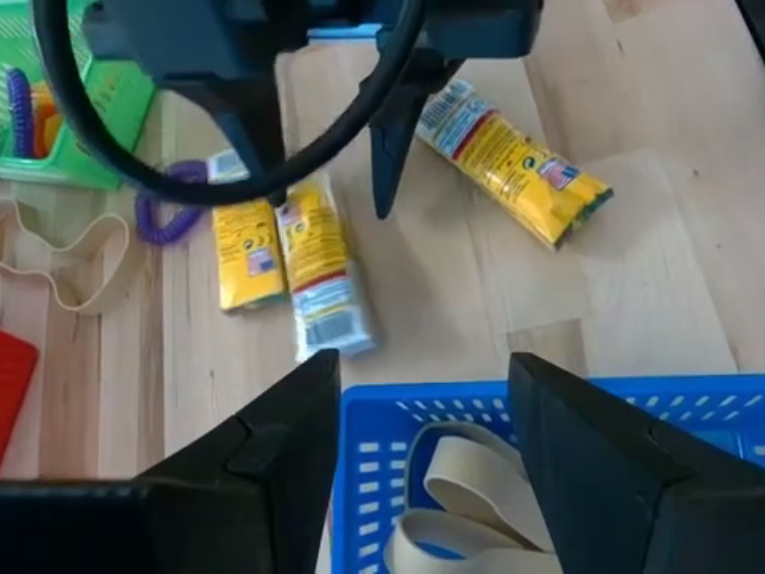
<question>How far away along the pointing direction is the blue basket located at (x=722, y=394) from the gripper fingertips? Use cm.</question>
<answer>About 4 cm.</answer>
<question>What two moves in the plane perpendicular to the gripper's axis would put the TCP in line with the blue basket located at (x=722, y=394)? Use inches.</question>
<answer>Move 4 in right and 1 in down.</answer>
